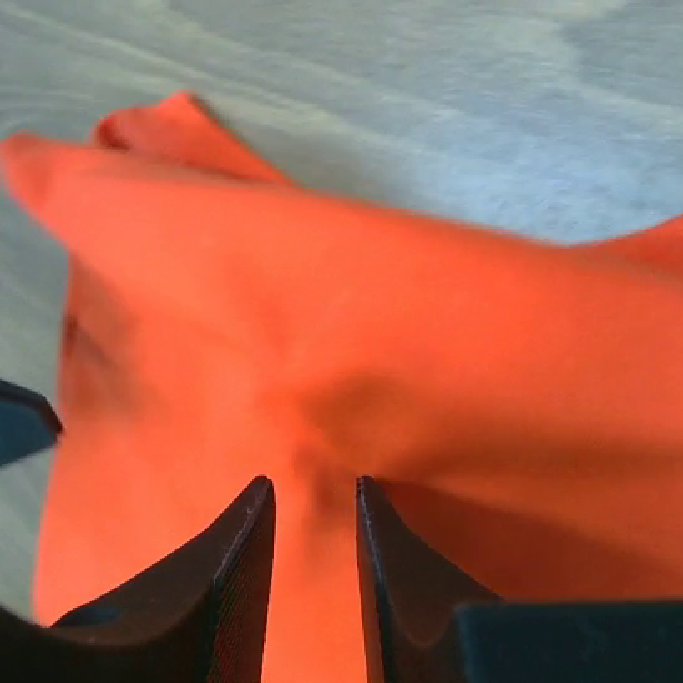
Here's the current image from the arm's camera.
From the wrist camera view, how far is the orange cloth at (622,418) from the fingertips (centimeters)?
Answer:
approximately 6.7 cm
